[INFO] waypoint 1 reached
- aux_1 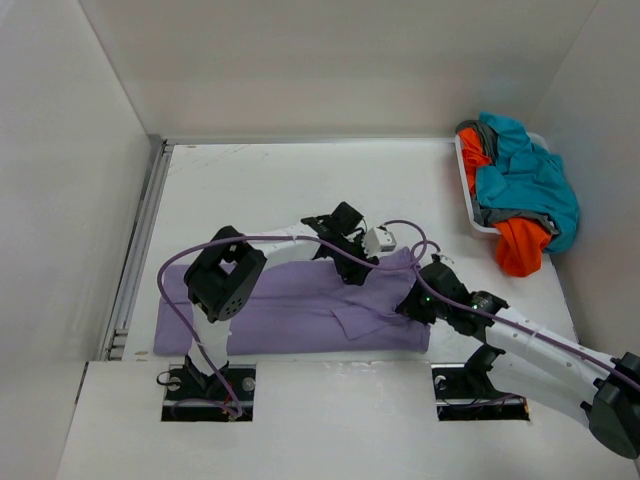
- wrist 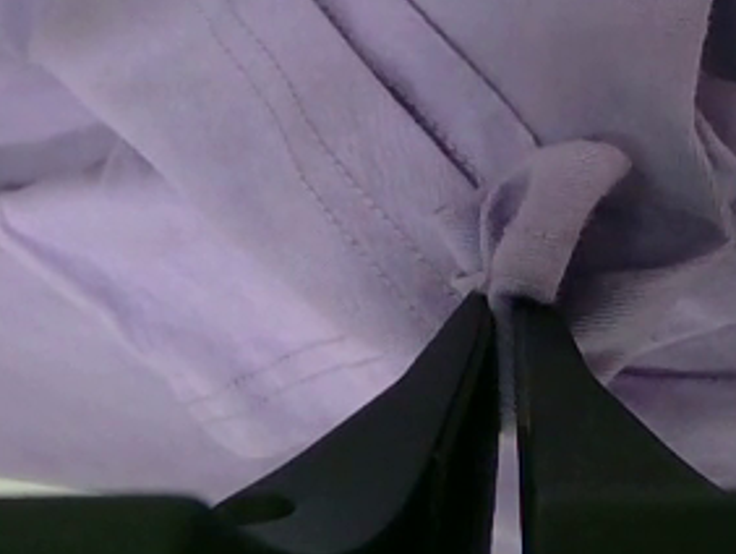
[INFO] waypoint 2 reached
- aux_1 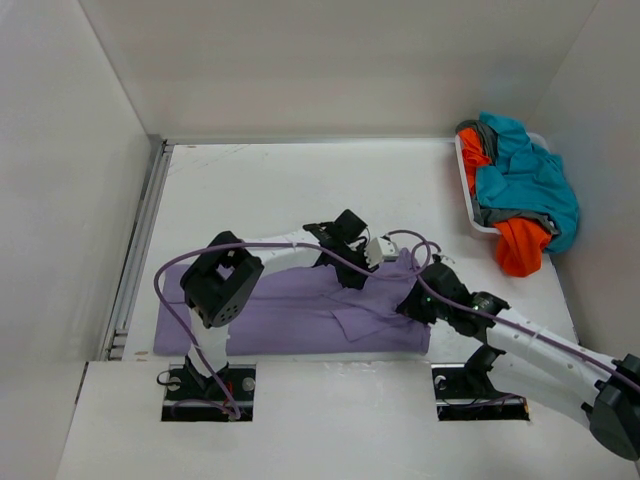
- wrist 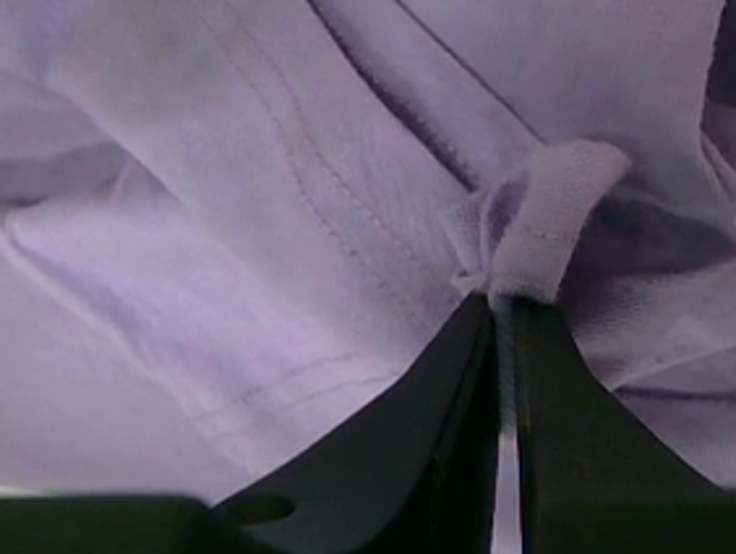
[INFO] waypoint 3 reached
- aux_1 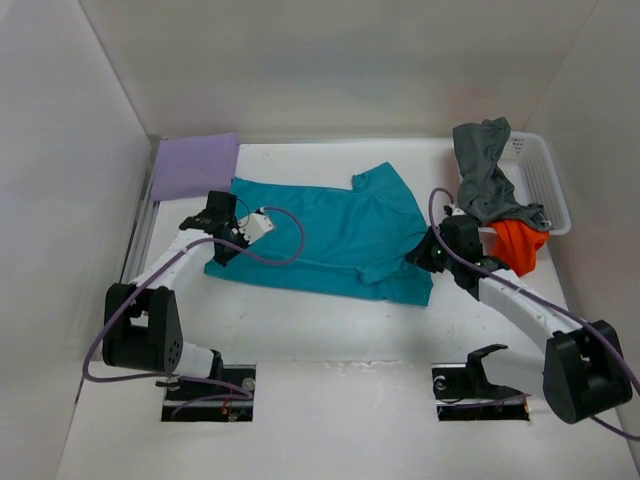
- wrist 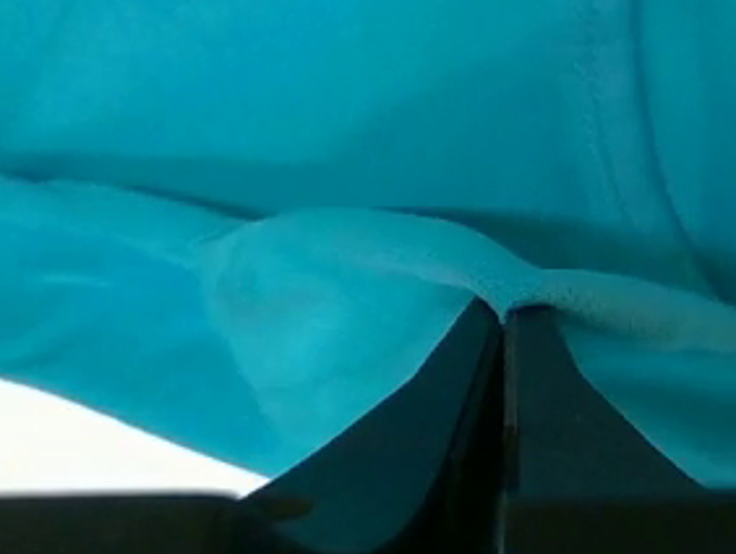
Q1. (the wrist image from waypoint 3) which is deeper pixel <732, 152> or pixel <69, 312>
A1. pixel <69, 312>

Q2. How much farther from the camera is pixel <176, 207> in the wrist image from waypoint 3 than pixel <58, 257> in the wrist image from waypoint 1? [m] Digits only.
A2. 0.048

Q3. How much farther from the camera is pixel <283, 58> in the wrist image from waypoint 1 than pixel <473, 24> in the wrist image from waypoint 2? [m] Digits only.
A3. 0.024

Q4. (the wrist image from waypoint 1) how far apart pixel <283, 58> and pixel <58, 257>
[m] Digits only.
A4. 0.101

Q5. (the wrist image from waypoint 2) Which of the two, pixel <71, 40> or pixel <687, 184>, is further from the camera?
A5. pixel <71, 40>

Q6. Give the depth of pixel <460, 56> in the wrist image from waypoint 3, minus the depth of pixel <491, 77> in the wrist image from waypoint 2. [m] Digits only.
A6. 0.077

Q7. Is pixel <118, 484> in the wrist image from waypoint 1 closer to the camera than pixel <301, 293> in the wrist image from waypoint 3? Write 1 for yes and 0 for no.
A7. 0

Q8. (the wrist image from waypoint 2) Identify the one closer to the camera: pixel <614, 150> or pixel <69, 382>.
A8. pixel <614, 150>

